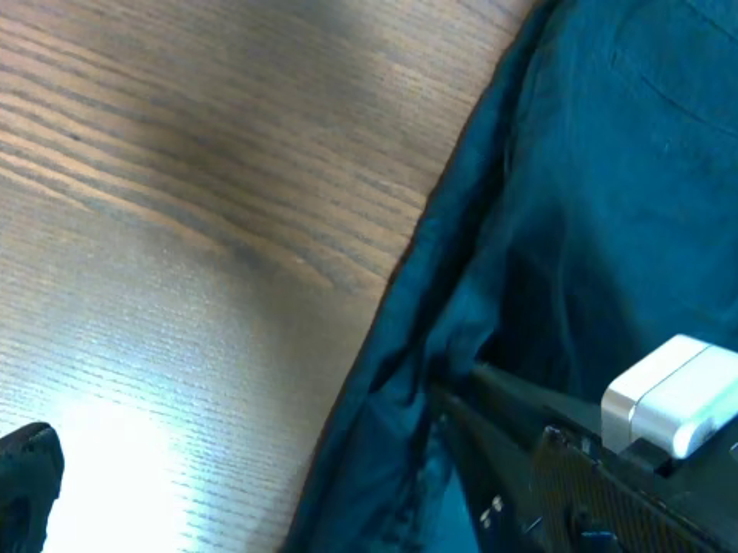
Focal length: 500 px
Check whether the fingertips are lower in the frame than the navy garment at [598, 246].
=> Yes.
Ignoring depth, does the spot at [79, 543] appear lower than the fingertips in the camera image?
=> Yes.
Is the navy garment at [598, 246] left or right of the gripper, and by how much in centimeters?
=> Estimate: 19 cm to the right.
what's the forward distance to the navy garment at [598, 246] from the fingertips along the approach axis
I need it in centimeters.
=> 23 cm.
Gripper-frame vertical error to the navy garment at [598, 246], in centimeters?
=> The gripper should go 5 cm down.
